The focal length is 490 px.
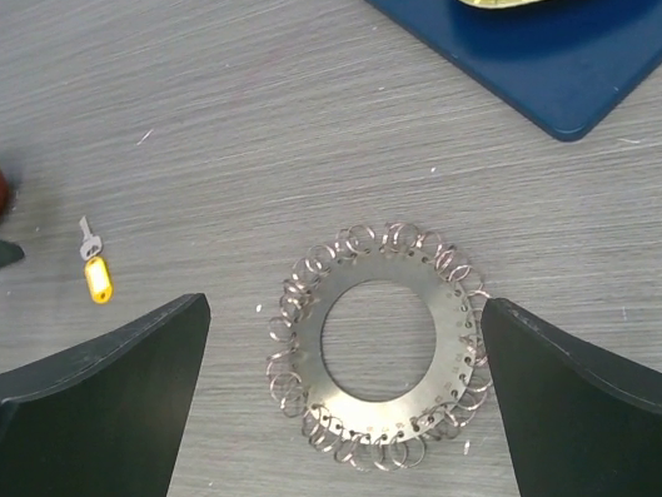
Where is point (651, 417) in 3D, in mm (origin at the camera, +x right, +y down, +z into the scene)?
(44, 23, 64)

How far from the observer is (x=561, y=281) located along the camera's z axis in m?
0.30

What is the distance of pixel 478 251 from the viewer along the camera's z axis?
1.089ft

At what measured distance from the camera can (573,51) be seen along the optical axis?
34.2 centimetres

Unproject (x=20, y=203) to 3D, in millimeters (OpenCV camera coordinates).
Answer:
(-348, -51, 560)

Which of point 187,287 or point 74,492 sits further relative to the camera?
point 187,287

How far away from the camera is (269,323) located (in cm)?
38.3

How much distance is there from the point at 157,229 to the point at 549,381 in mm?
420

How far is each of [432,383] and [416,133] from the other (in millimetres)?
188

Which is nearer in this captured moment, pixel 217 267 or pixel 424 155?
pixel 424 155

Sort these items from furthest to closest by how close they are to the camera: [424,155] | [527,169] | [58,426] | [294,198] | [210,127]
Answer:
[210,127], [294,198], [424,155], [527,169], [58,426]

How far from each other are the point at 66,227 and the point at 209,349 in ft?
0.77

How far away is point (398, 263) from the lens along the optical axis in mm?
353

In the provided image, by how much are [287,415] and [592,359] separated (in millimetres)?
280

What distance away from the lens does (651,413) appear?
6.4 cm

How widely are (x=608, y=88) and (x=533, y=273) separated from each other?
138 millimetres

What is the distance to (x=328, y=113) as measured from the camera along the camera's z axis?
41.9 cm

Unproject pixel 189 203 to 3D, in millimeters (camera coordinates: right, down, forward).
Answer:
(-129, -41, 454)

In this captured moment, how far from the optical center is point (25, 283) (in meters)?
0.52

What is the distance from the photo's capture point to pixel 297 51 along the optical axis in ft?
1.49

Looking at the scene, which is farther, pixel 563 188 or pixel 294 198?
pixel 294 198

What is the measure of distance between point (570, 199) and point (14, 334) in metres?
0.52

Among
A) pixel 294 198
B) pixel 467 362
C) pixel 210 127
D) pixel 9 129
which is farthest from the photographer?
pixel 9 129
